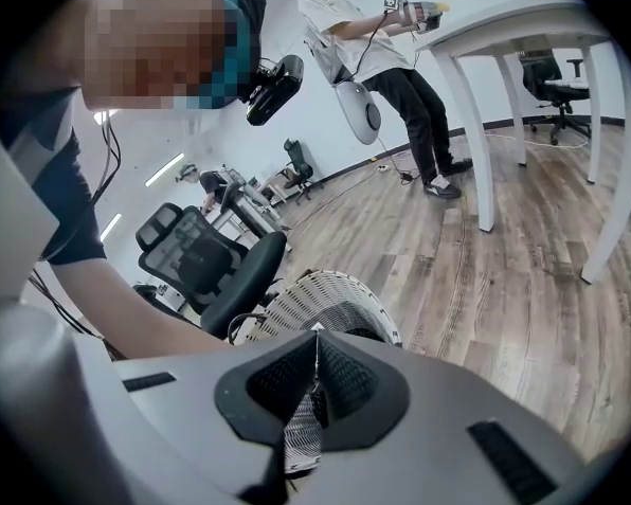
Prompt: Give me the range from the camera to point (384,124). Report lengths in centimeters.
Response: 171.2 cm.

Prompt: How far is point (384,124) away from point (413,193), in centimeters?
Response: 143.4 cm.

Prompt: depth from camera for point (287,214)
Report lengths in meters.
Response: 3.171 m.

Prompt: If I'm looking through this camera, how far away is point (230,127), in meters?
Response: 3.171 m.

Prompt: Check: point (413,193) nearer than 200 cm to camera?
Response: Yes.

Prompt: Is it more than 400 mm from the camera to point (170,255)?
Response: Yes.

